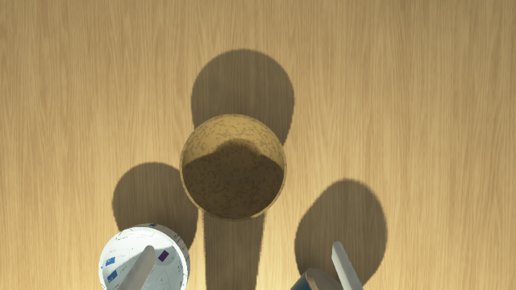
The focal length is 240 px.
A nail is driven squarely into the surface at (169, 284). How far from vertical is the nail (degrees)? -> 54°
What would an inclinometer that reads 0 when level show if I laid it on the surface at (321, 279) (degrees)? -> 90°
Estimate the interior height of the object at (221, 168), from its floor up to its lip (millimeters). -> 41mm
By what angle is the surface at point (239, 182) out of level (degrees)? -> 0°
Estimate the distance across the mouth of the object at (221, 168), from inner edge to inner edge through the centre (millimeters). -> 99mm
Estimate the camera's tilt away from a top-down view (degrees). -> 4°
